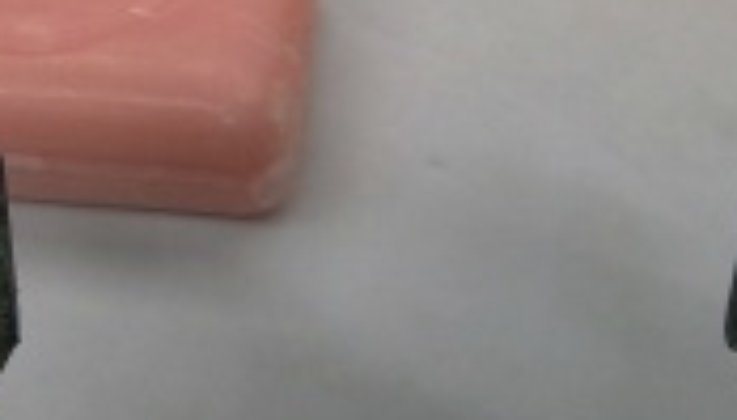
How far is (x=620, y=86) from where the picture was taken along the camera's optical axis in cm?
16.0

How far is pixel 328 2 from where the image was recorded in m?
0.168

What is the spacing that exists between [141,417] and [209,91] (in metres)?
0.048

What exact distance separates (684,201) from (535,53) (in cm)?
3.6

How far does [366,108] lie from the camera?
157mm

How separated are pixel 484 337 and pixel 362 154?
36mm

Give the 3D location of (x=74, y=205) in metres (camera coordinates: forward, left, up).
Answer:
(0.147, 0.048, 0.001)

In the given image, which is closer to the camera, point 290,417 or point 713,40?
point 290,417

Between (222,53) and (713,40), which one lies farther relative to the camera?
(713,40)

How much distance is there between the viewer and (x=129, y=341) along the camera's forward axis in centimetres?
13.7

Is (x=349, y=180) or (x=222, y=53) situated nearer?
(x=222, y=53)

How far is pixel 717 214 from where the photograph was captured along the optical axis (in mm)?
149

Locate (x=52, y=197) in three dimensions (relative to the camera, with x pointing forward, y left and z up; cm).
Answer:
(14.2, 5.0, 0.2)

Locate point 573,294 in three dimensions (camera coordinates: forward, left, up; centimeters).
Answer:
(14.2, -3.0, -1.3)

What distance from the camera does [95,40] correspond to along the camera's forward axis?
12.7 centimetres

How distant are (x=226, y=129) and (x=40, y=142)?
0.027m

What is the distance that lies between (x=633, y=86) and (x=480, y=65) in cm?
2.6

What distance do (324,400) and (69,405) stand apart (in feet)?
0.121

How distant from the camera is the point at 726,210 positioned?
14.9 centimetres

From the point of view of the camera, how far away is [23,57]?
0.126 meters

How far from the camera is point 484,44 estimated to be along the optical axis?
164mm
